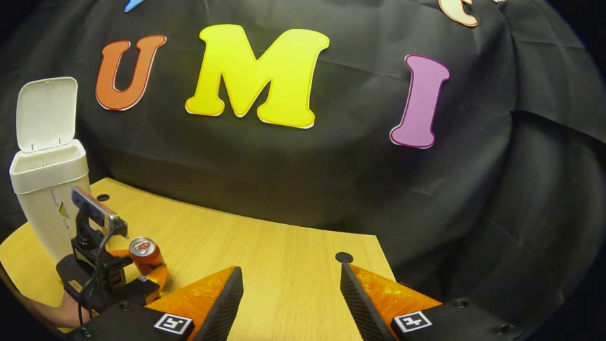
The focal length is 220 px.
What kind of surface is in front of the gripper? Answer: It is a light, wood-look tabletop.
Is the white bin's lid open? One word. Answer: Yes
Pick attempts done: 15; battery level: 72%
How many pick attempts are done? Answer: 15 pick attempts have been done.
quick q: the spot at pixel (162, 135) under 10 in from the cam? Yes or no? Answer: no
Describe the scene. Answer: A gripper with black and orange fingers faces a light wood-look table with a black cloth hung behind it. Colorful letters, including an orange U, a yellow M and a purple I, are on the cloth. On the left are a white bin with its lid up, a red drink can and another dark device.
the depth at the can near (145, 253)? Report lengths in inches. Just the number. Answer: 11.0
